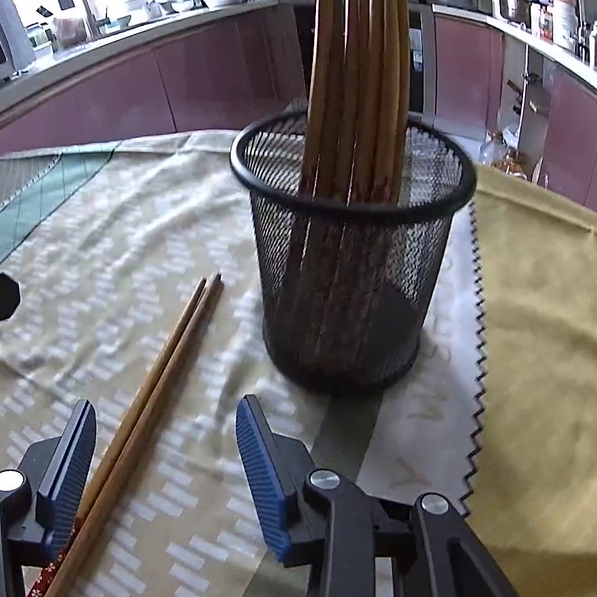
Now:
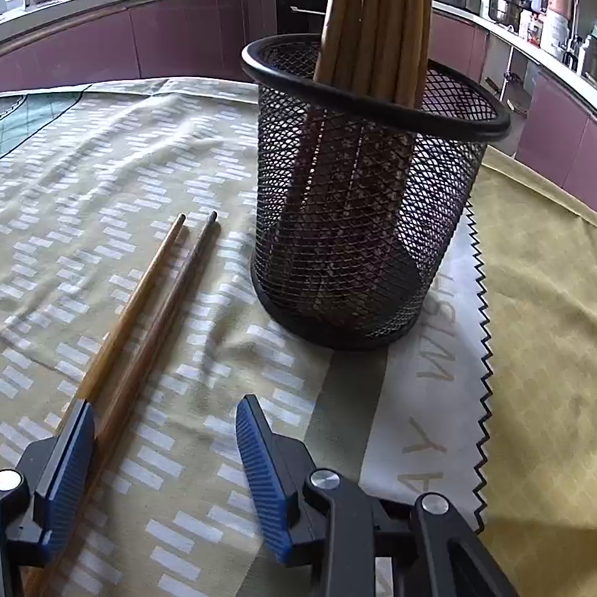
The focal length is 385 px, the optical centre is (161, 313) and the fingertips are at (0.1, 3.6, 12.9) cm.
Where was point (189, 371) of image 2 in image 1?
[206, 420]
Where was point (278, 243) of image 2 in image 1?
[275, 309]
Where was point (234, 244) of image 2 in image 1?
[248, 304]
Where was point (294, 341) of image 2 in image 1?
[297, 391]
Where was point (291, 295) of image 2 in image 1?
[294, 350]
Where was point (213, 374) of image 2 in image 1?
[225, 422]
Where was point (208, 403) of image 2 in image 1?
[220, 447]
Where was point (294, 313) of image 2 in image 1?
[297, 365]
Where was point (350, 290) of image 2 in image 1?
[342, 344]
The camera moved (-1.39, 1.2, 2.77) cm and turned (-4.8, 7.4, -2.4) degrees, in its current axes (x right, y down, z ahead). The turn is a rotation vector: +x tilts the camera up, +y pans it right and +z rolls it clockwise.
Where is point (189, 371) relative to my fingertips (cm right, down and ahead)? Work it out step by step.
In image 1: (206, 420)
Lens distortion: small
Corrected for the turn = (206, 420) rotated by (4.8, -7.4, 2.4) degrees = (152, 386)
Shift in x = 152 − 189 = -37 px
Pixels from centre = 152 − 161 = -9 px
Depth = (focal length × move right − pixels from centre × move ahead) ÷ shift = (385 × (-1.39) − (-9) × 2.77) ÷ (-37) = (-535.15 − (-24.93)) ÷ (-37) = -510.22 ÷ (-37) = 13.8 cm
Right of the camera = (x − centre x) × depth ÷ focal length = (189 − 161) × 13.8 ÷ 385 = 1.0 cm
Down from the camera = (y − centre y) × depth ÷ focal length = (371 − 313) × 13.8 ÷ 385 = 2.1 cm
Offset = (right, down, depth) − fingertips = (1.0, 2.1, 13.8) − (0.1, 3.6, 12.9) = (0.9, -1.5, 0.9) cm
Between the fingers? maybe
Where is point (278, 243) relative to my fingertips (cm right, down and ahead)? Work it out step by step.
In image 1: (275, 309)
Lens distortion: small
Corrected for the turn = (275, 309) rotated by (4.8, -7.4, 2.4) degrees = (224, 281)
Shift in x = 224 − 278 = -54 px
Pixels from centre = 224 − 161 = 63 px
Depth = (focal length × move right − pixels from centre × move ahead) ÷ shift = (385 × (-1.39) − 63 × 2.77) ÷ (-54) = (-535.15 − 174.51) ÷ (-54) = -709.66 ÷ (-54) = 13.1 cm
Right of the camera ≈ 4.2 cm
Down from the camera ≈ -2.5 cm
Offset = (right, down, depth) − fingertips = (4.2, -2.5, 13.1) − (0.1, 3.6, 12.9) = (4.1, -6.1, 0.2) cm
Between the fingers? no
